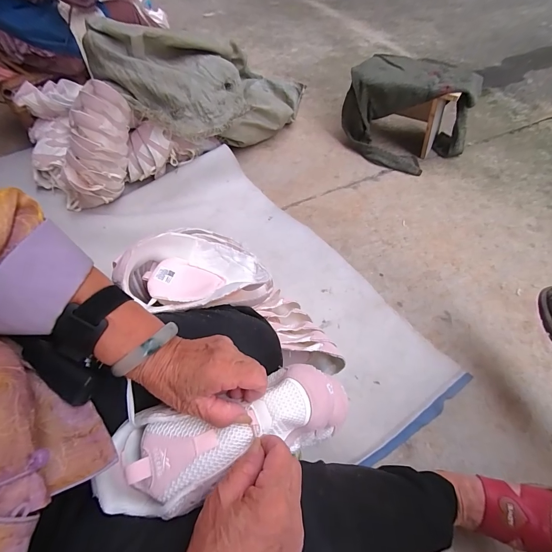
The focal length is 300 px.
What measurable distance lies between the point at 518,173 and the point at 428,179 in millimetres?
313

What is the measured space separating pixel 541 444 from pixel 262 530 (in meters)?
0.69

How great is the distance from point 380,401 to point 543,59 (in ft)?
6.43

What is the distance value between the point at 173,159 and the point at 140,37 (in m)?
0.35

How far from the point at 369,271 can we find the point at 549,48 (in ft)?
5.97

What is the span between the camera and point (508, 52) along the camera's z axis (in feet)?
5.12

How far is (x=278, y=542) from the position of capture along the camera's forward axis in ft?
0.68

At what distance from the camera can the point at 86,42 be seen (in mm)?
867

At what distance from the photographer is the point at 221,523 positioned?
202 millimetres

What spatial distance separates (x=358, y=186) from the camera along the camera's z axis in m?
1.03

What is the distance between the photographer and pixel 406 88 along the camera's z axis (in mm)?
974

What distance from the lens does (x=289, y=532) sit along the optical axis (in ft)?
0.68

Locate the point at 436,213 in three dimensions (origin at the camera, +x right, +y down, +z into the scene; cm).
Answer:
(50.5, -19.8, 95.7)

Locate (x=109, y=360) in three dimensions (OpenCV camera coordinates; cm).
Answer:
(-14.3, 7.3, 26.1)

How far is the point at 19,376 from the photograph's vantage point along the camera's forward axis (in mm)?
219

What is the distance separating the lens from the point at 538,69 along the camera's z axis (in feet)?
4.77

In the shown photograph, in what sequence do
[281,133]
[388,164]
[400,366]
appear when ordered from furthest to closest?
[281,133]
[388,164]
[400,366]

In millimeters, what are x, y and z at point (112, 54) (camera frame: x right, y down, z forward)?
(-459, -623, 854)

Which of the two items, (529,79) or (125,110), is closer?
(125,110)

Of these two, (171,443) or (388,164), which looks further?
(388,164)

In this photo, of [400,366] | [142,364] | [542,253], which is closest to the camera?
[142,364]

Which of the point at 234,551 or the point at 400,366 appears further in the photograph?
the point at 400,366

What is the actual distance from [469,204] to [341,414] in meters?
0.92
